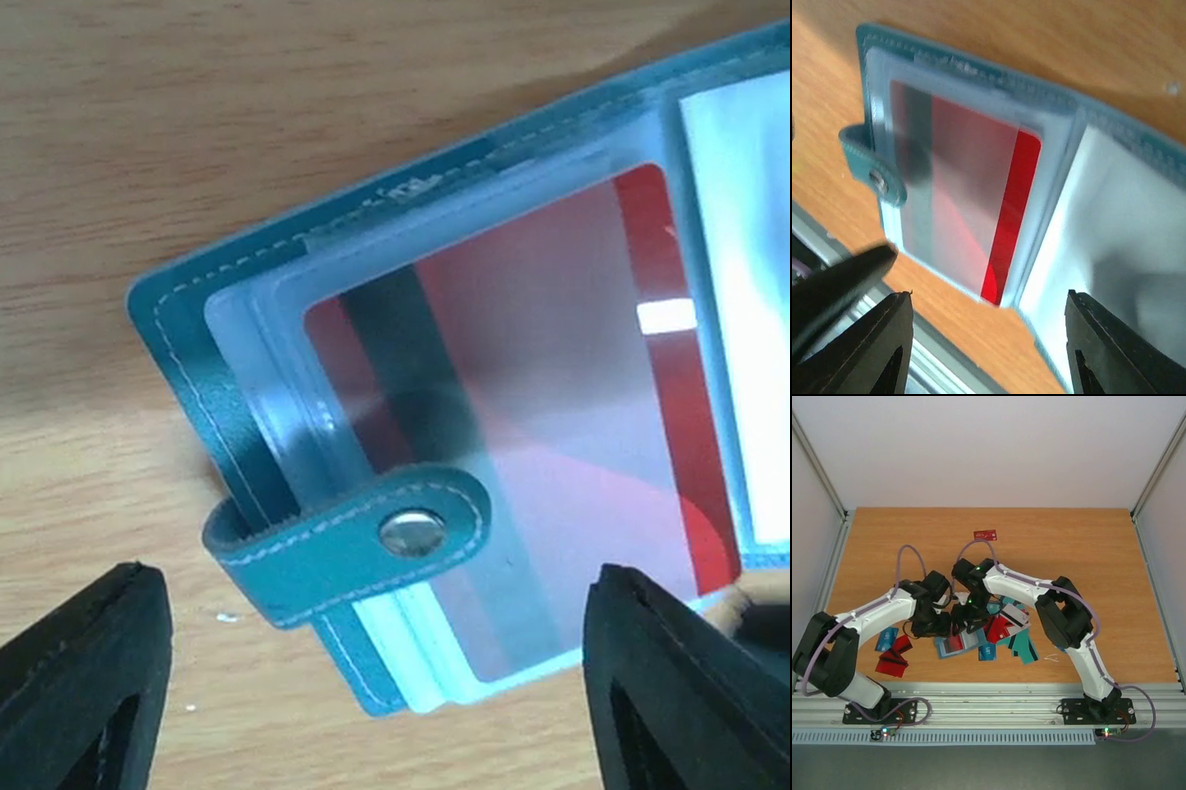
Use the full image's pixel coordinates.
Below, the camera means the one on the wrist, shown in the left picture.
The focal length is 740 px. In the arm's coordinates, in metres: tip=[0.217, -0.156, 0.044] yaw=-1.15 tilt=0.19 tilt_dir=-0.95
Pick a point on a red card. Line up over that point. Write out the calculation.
Red card: pixel (530, 369)
Going straight down, the gripper lands at: (362, 547)
Error right in the picture ≈ 0.026 m
Error up in the picture ≈ 0.021 m
Picture right, in the arm's axes = (cos(yaw), sin(yaw)) = (cos(-1.15), sin(-1.15)) = (0.408, -0.913)
Picture up, in the arm's axes = (-sin(yaw), cos(yaw)) = (0.913, 0.408)
Move = error right * picture right + error up * picture up = 0.026 * (0.408, -0.913) + 0.021 * (0.913, 0.408) = (0.030, -0.015) m
New position = tip + move = (0.217, -0.156) + (0.030, -0.015) = (0.247, -0.171) m
Distance to move = sqrt(0.030^2 + (-0.015)^2) = 0.034 m
Lined up before the move (within 0.02 m)? 0.034 >= 0.02, so no
